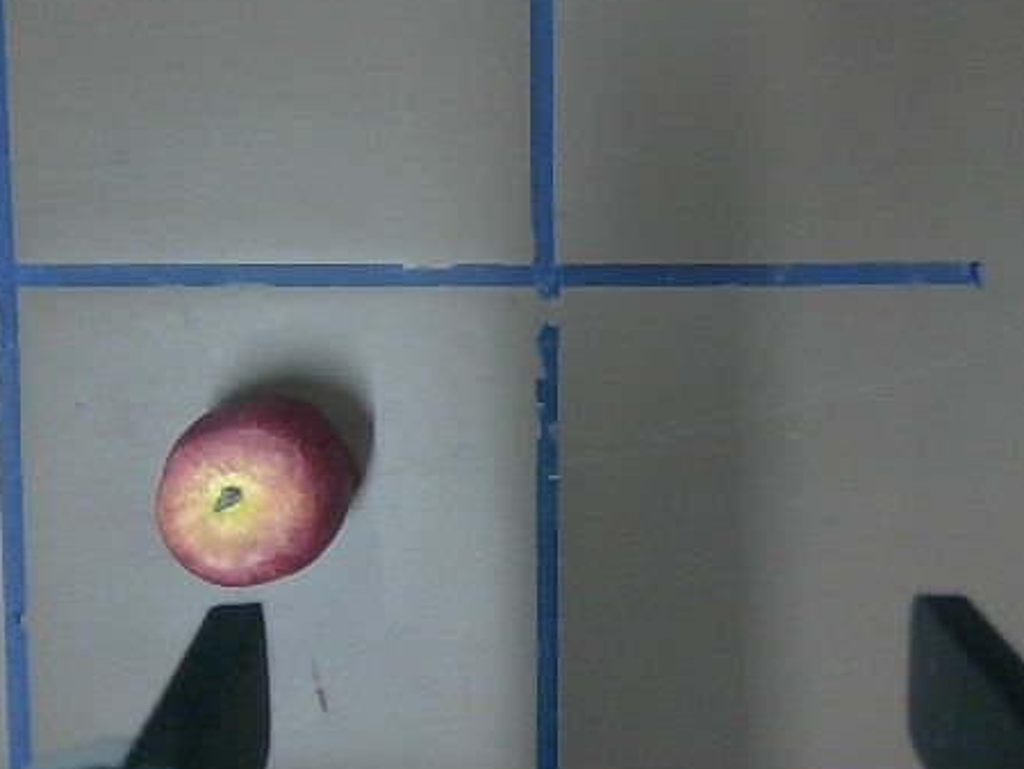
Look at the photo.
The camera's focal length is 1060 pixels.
width of the maroon apple seen at 258,478: 8.0cm
